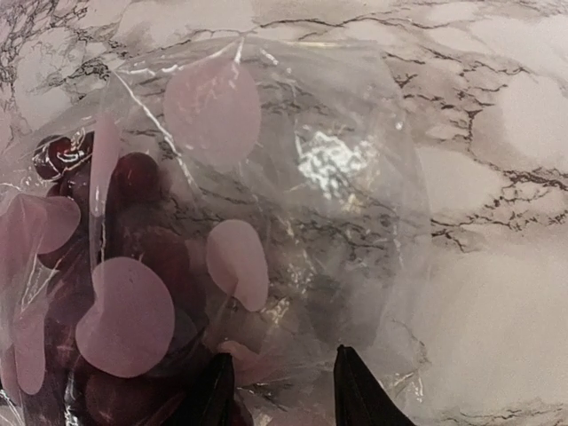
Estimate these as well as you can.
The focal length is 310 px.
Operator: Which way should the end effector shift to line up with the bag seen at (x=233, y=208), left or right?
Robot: left
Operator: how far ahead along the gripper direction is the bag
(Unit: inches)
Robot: approx. 1.6 inches
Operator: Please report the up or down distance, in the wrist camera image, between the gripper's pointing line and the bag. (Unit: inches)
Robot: up 1.5 inches
